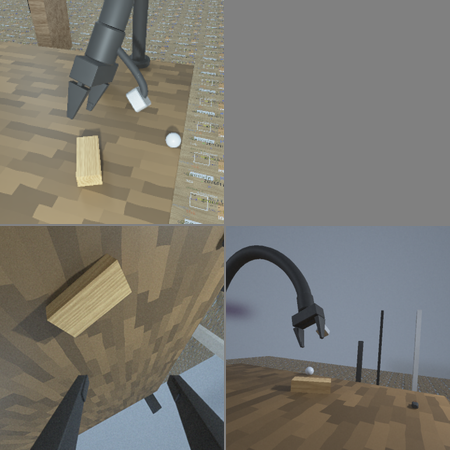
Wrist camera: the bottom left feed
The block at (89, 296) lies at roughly 6.2in from the camera.
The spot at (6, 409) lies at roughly 12.2in from the camera.
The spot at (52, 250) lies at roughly 5.4in from the camera.
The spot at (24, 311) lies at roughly 6.6in from the camera.
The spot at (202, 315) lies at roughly 16.2in from the camera.
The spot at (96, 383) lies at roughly 16.9in from the camera.
